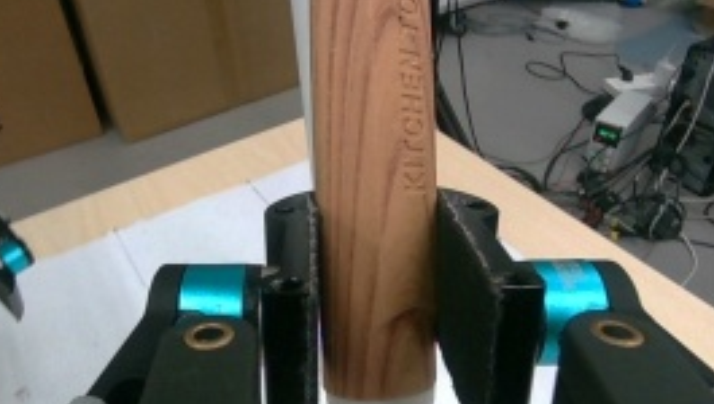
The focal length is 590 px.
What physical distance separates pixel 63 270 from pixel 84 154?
1.439 m

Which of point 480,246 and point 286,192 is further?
point 286,192

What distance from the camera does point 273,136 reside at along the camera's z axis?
2.081ft

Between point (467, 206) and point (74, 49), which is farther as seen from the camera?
point (74, 49)

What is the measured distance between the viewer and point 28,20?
155.4 centimetres

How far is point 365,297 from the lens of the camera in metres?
0.093

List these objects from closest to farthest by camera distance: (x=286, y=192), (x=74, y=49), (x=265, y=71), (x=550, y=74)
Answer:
(x=286, y=192) < (x=74, y=49) < (x=265, y=71) < (x=550, y=74)

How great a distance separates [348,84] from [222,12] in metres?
1.817

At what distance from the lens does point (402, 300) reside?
9.4 cm

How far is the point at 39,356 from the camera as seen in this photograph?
388 millimetres

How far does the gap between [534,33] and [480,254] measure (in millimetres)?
2529

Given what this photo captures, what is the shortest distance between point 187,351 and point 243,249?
41.6 cm

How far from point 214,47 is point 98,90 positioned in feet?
1.329

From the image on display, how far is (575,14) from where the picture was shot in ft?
8.256

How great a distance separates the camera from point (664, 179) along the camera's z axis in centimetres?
154.0

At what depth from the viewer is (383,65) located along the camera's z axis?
0.296 feet

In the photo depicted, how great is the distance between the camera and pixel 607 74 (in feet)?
6.910

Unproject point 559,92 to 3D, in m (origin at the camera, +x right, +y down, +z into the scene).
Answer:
(0.671, -0.364, 2.022)

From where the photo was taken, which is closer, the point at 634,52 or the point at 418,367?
the point at 418,367

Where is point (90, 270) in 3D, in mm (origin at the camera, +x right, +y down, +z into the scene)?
(-216, 56, 458)

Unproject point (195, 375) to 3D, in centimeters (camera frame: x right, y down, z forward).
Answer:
(-1.7, 1.8, 6.0)

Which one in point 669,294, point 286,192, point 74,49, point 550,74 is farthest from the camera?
point 550,74

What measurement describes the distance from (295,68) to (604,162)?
104.0 cm
